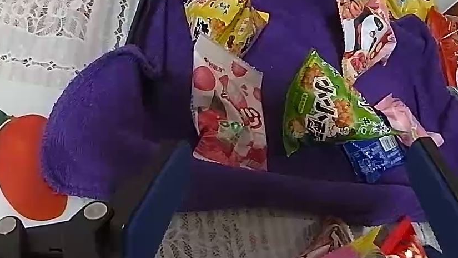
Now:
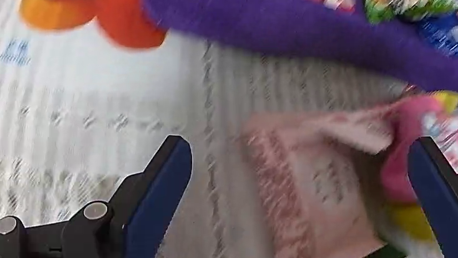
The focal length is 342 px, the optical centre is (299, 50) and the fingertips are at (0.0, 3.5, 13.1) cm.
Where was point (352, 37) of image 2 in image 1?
[262, 191]
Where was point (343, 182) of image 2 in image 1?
out of view
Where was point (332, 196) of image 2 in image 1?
out of view
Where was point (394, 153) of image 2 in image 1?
out of view
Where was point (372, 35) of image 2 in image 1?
[284, 188]
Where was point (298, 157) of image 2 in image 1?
out of view
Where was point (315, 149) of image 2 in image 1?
out of view
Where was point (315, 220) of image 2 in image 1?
out of view
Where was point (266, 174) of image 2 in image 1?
out of view
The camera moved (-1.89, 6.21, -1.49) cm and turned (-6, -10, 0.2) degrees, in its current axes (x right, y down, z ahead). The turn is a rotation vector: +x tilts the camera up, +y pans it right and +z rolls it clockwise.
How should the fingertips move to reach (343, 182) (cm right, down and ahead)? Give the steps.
In image 1: out of view, so can't triangulate
Depth ≈ 14.5 cm
Right of the camera ≈ 2.0 cm
Down from the camera ≈ 6.0 cm
Offset = (right, down, depth) - fingertips = (2.0, 6.0, 14.5) - (0.0, 3.5, 13.1) = (2.0, 2.5, 1.4) cm
Between the fingers? no
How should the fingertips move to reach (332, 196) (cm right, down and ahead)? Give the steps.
In image 1: out of view, so can't triangulate
Depth ≈ 13.9 cm
Right of the camera ≈ 1.4 cm
Down from the camera ≈ 6.3 cm
Offset = (right, down, depth) - fingertips = (1.4, 6.3, 13.9) - (0.0, 3.5, 13.1) = (1.4, 2.8, 0.8) cm
Between the fingers? no
